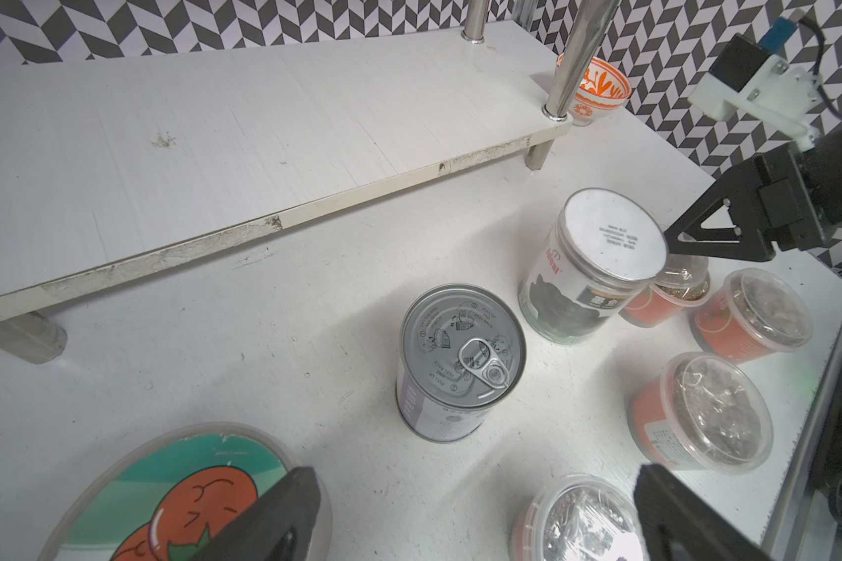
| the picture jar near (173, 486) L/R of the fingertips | Left |
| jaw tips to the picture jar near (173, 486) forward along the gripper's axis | 0.7 in |
